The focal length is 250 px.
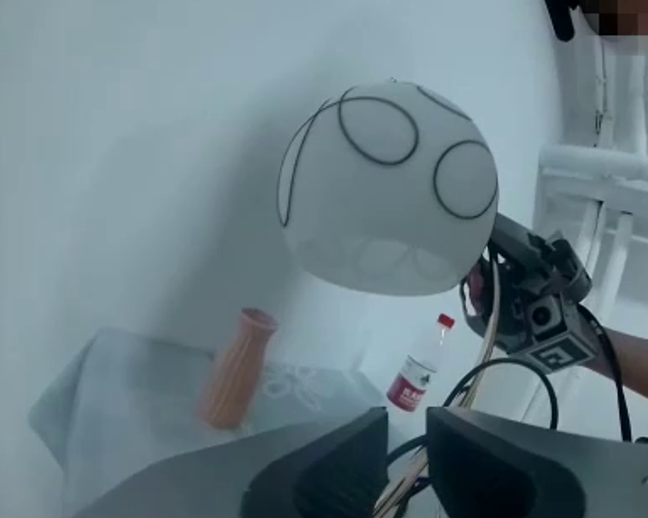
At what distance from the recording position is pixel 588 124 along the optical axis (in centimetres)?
105.2

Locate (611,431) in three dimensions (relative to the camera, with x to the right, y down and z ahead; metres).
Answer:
(1.257, 0.817, 0.536)

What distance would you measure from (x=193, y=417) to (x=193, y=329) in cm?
14.8

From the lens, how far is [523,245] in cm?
18.2

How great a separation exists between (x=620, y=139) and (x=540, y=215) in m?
0.816

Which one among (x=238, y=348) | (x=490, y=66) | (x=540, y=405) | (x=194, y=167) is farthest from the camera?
(x=540, y=405)

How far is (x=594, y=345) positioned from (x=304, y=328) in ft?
1.467

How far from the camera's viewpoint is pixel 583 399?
2.249ft

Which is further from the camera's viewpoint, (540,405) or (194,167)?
(540,405)

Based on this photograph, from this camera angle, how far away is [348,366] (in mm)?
561

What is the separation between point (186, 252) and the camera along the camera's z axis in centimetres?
35.4

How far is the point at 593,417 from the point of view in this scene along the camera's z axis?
0.624 metres

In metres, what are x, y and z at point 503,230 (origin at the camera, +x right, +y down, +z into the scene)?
(0.155, -0.028, 0.187)

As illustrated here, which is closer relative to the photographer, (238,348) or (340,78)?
(238,348)

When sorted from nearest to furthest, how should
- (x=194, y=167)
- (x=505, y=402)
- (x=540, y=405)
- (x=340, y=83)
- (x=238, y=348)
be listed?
1. (x=238, y=348)
2. (x=194, y=167)
3. (x=340, y=83)
4. (x=540, y=405)
5. (x=505, y=402)

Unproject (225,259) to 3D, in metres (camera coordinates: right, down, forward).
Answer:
(-0.146, -0.001, 0.385)

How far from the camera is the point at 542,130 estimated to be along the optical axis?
0.919 meters

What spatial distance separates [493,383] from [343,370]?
109.4 cm

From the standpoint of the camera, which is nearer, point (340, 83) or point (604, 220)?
point (340, 83)

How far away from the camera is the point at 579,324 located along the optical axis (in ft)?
0.508

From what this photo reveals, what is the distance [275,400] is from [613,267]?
1.557m

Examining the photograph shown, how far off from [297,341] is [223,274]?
190 mm

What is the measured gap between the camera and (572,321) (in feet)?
0.497
